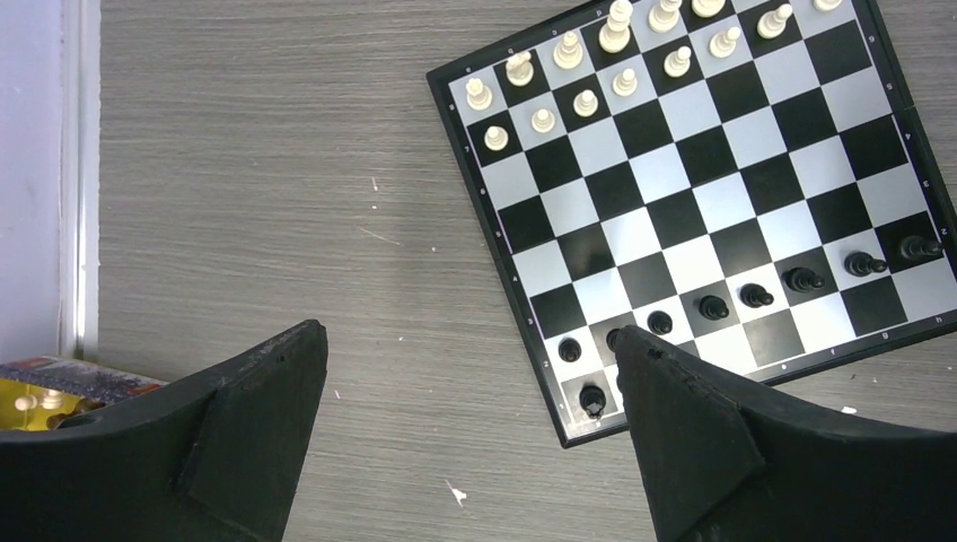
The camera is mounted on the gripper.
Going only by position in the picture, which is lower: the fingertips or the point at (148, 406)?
The point at (148, 406)
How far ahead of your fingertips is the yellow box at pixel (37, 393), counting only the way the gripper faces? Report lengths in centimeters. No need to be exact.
About 9 cm
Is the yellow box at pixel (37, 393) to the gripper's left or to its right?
Left
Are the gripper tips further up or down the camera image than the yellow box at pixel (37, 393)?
Up
